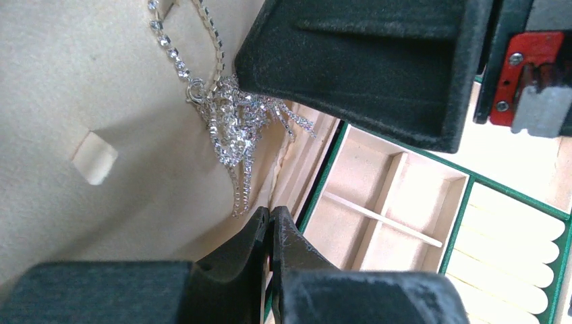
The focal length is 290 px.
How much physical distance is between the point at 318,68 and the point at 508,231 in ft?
0.775

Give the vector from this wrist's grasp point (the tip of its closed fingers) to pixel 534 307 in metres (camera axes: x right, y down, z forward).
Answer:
(0.196, 0.085, 0.073)

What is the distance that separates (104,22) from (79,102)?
1.9 cm

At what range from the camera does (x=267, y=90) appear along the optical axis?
0.326 feet

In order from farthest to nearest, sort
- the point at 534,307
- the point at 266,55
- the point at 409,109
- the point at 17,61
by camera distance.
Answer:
the point at 534,307 > the point at 266,55 > the point at 409,109 > the point at 17,61

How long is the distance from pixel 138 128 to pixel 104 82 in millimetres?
16

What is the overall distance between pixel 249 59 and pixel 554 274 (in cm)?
28.6

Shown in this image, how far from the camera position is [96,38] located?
0.216 feet

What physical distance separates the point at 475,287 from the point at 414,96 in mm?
216

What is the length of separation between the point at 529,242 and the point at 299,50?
25.6 centimetres

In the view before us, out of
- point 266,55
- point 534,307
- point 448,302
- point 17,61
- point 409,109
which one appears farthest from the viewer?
point 534,307

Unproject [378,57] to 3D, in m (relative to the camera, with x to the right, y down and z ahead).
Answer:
(0.024, -0.029, 0.077)

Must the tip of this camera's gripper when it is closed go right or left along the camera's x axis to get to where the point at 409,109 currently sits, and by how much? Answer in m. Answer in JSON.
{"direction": "right", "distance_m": 0.039}

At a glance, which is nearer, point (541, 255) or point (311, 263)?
point (311, 263)

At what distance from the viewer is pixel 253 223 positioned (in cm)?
11.6

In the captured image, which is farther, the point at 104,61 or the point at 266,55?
the point at 266,55

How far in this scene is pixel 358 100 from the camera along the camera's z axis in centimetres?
8.3

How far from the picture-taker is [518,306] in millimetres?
221

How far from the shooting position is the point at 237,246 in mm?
92

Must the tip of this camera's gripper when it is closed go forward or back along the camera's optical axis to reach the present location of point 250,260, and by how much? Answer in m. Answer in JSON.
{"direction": "back", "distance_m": 0.067}

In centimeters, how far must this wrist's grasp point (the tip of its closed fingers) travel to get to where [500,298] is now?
20.1

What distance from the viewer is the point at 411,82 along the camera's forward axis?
0.245 ft

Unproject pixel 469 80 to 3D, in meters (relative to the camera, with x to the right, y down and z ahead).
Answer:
(0.039, -0.018, 0.063)

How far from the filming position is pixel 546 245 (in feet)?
0.760

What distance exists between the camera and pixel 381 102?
7.9 centimetres

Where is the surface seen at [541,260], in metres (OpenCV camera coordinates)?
(0.200, 0.076, 0.228)

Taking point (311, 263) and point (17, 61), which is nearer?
point (17, 61)
